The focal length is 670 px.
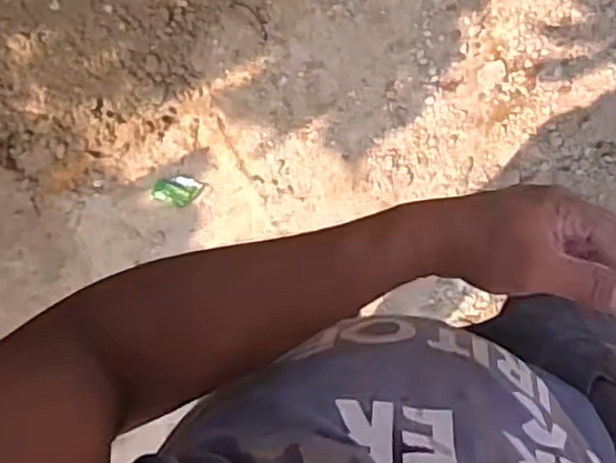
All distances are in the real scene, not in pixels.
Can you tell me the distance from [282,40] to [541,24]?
567 millimetres

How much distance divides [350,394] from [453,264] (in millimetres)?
97

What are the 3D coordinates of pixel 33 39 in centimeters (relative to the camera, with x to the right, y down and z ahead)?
(-55.5, -40.1, 139.2)

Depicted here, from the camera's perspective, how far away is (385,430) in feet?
1.24

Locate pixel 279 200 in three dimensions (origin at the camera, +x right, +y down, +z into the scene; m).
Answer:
(-0.057, -0.077, 1.499)

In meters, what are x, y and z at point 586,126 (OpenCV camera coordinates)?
(0.563, -0.214, 1.293)

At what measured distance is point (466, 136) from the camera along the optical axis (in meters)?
1.41

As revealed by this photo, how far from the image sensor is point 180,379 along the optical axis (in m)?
0.43

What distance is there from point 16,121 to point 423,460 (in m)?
1.38

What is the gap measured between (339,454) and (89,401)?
146 mm

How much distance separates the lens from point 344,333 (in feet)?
1.57

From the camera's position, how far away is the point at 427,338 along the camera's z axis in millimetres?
470

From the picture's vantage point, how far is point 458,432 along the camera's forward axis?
1.244ft

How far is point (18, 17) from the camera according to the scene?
1364 millimetres

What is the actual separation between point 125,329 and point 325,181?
3.571 ft

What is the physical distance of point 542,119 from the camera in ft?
4.44

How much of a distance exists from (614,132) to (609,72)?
0.13 meters

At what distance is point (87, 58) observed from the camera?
4.659 ft
